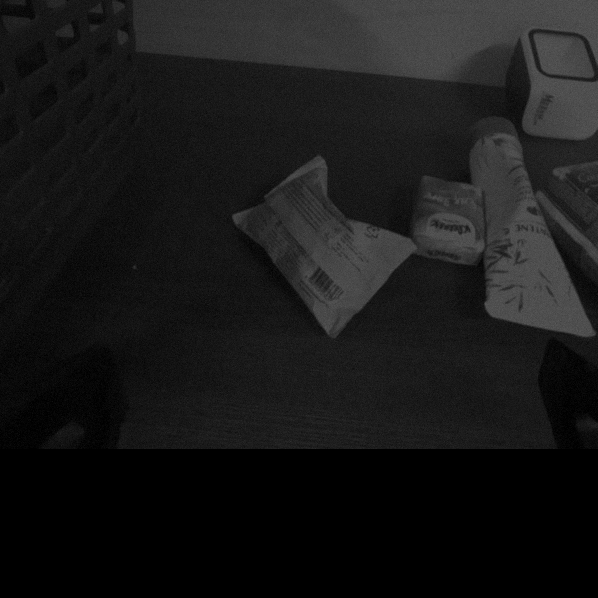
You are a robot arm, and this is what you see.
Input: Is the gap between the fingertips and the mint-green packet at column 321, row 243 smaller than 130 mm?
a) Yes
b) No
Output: b) No
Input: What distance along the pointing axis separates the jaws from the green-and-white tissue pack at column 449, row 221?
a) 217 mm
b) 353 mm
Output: a) 217 mm
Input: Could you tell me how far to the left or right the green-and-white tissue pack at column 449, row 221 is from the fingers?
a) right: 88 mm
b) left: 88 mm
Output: a) right: 88 mm
